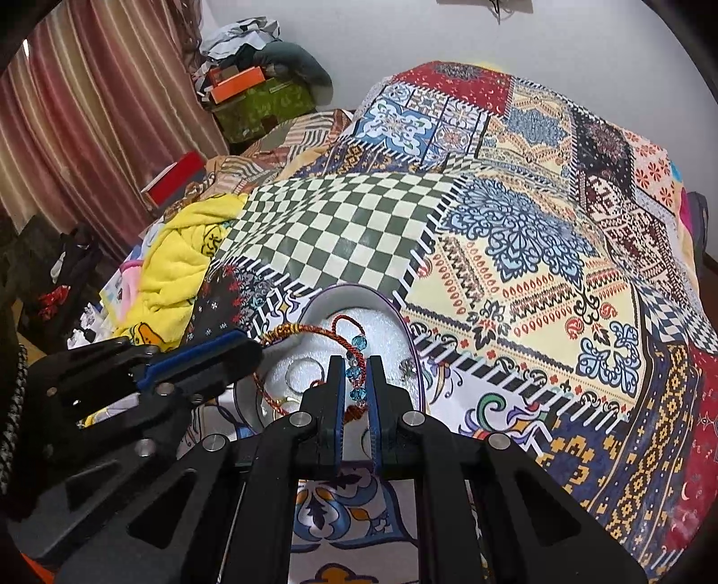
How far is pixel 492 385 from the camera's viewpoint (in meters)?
0.132

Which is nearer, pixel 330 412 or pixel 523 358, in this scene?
pixel 330 412

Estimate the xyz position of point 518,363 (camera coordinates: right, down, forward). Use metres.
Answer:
(0.090, 0.035, 0.126)

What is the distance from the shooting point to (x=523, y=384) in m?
0.122

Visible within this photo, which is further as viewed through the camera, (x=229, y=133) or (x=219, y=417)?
(x=229, y=133)

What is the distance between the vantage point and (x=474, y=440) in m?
0.068

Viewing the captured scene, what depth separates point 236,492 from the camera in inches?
2.40

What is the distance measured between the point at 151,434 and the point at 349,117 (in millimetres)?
928

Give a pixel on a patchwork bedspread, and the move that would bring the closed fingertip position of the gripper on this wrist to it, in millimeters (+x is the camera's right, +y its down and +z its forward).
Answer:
[515, 269], offset (101, -54, 19)

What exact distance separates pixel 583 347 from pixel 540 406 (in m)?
0.045

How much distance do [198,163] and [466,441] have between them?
124.1 cm

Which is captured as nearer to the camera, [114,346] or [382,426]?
[382,426]

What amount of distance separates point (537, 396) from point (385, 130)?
16.61 inches

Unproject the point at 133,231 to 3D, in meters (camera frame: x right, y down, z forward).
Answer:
(-1.270, -0.388, 1.222)

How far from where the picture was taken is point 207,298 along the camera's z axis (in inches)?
10.10

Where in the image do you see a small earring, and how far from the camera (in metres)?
[407, 368], 0.137 metres

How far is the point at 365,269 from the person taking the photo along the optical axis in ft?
0.637

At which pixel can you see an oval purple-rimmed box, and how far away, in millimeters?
(405,332), 145 millimeters

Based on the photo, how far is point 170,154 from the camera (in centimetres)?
126.8

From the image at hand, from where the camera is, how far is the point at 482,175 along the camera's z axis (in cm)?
24.5

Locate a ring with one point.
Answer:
(305, 375)

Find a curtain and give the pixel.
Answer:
(67, 112)
